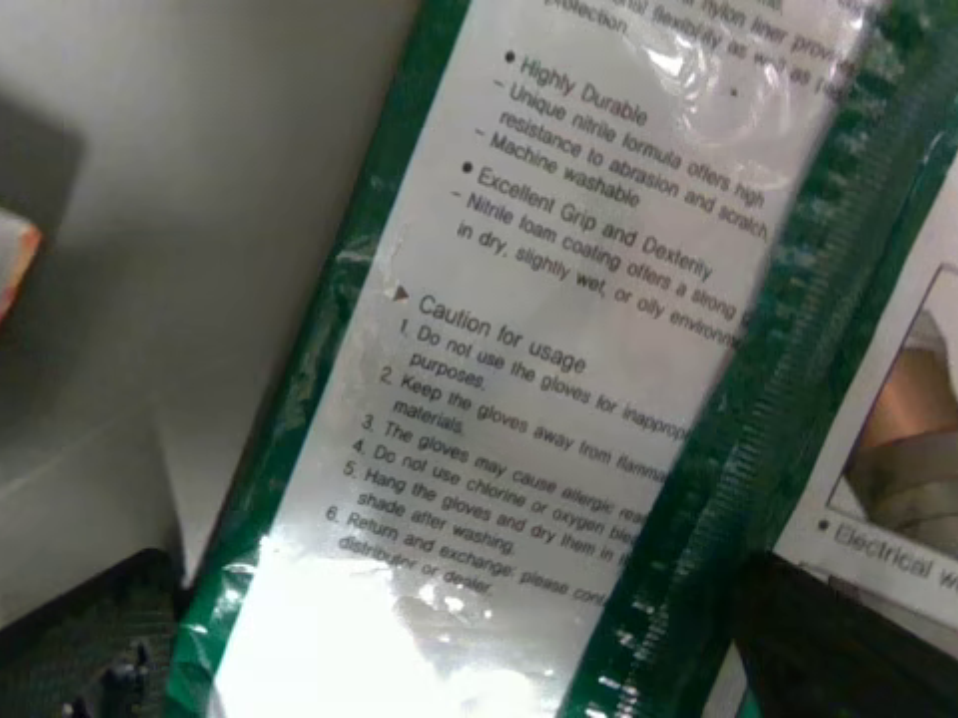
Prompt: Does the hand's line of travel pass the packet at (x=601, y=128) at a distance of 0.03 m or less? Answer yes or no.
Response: No

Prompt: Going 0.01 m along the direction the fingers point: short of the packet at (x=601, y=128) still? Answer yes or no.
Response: Yes

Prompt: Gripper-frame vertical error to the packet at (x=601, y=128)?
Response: Up: 0.062 m

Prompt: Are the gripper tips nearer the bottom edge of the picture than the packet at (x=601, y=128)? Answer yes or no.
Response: Yes

